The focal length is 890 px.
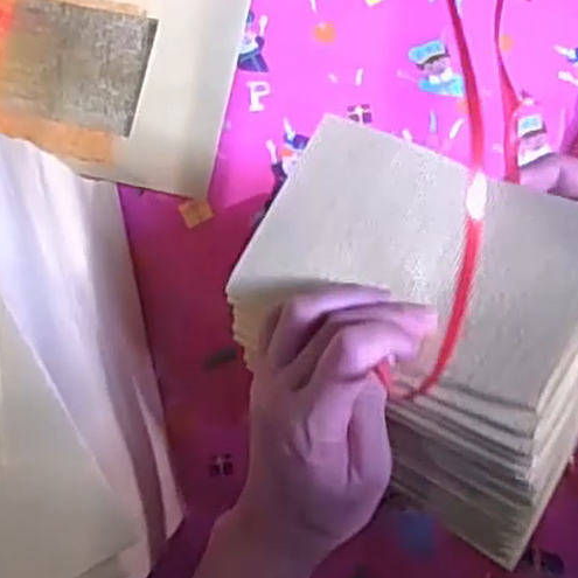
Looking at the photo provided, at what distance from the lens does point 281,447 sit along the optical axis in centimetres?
39.7

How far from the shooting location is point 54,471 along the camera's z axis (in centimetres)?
34.2

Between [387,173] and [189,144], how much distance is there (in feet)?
0.673

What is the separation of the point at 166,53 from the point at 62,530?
38.0cm

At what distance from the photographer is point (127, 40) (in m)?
0.619

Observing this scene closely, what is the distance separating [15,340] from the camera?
34.6 centimetres

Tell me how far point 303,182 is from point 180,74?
0.205 metres

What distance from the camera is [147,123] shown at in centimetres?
61.4

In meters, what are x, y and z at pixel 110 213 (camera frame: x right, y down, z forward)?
(-0.121, -0.052, 0.593)

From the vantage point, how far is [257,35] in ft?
2.033

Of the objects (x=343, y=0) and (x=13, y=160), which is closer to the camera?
(x=13, y=160)

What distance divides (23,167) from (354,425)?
21.4 centimetres

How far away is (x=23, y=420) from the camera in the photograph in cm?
34.1

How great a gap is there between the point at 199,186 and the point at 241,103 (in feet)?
0.217

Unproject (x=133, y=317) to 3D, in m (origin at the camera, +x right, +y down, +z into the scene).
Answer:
(-0.103, 0.017, 0.590)

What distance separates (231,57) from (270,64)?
0.028m

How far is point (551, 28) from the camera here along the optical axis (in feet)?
2.019

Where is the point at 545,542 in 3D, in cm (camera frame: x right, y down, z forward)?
(16.4, 16.0, 59.9)

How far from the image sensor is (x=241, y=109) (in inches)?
24.29
